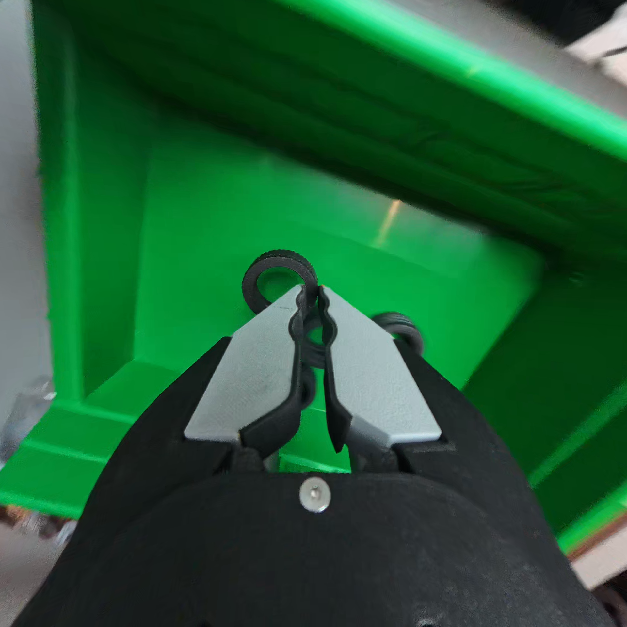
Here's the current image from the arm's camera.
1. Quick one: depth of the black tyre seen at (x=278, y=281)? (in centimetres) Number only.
17.7
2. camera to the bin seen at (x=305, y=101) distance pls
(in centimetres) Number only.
9.7
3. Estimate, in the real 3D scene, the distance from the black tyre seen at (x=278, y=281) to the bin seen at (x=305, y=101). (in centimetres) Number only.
10.0
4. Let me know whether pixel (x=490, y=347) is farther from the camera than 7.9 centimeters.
Yes
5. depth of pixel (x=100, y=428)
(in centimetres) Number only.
16.6
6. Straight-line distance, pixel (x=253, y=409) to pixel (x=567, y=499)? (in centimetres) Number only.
17.1
